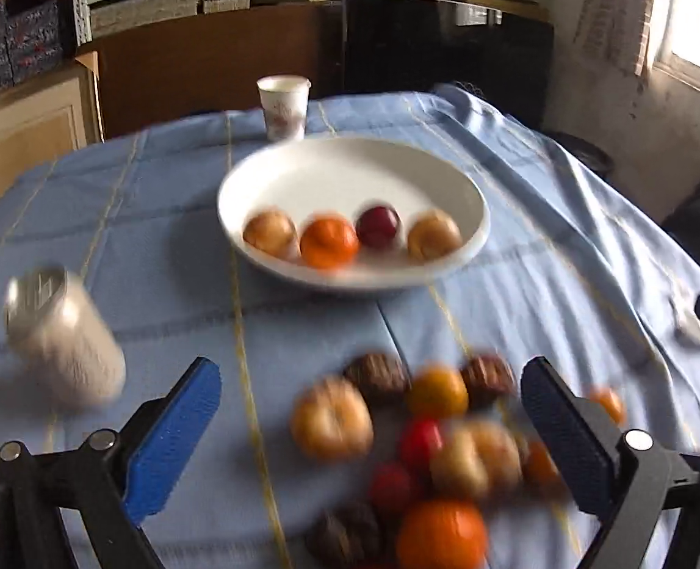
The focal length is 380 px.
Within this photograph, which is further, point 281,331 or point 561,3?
point 561,3

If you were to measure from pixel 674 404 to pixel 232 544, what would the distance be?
32.8 centimetres

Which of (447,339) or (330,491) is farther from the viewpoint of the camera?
(447,339)

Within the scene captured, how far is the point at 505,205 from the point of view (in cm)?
40.7

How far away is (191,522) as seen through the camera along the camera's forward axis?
17.0 cm

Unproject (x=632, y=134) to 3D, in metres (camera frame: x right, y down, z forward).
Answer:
(1.160, -0.602, 1.128)

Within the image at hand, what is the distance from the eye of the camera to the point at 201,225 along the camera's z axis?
359mm

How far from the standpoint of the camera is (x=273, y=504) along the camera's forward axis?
0.184 meters

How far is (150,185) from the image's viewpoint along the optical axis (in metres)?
0.415

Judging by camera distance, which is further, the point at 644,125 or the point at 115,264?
the point at 644,125

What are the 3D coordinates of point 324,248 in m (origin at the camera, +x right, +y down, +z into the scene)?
(-0.019, -0.027, 0.282)

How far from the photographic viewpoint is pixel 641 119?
3.491 ft

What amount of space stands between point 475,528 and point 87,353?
233 millimetres

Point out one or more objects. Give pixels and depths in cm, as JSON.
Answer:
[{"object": "paper cup", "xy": [284, 106], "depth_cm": 45.7}, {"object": "dark red plum", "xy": [378, 225], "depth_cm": 30.7}, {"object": "pale can", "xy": [64, 337], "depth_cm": 16.8}, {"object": "tabletop", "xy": [130, 221], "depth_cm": 36.0}, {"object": "wide white bowl", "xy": [313, 167], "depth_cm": 42.3}]

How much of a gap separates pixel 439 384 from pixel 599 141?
5.462 feet

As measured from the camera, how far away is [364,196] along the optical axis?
397 mm

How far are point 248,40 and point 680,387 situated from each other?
1377 millimetres

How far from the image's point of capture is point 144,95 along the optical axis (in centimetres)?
101.9
